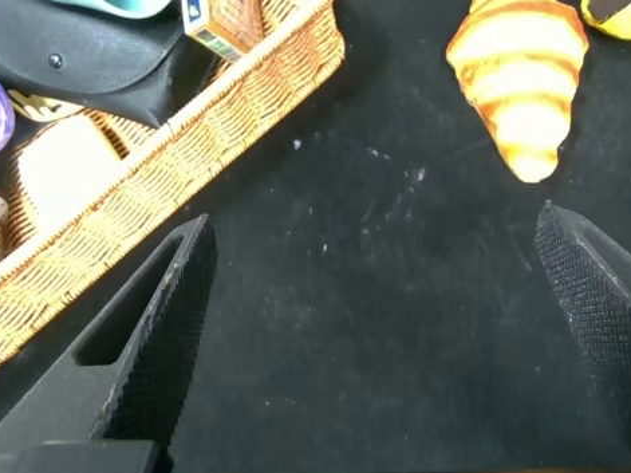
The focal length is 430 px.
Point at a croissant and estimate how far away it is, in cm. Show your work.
Position in the image: (517, 48)
Opposite edges: (456, 72), (572, 98)
Apparent size = sqrt((572 - 456)**2 + (98 - 72)**2) = 119 px
True size ~ 7.4 cm
Distance from the camera = focal length * true size / apparent size = 430 * 7.4 / 119 = 26.7 cm
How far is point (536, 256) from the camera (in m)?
0.266
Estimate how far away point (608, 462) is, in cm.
23.0
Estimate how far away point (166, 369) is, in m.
0.082
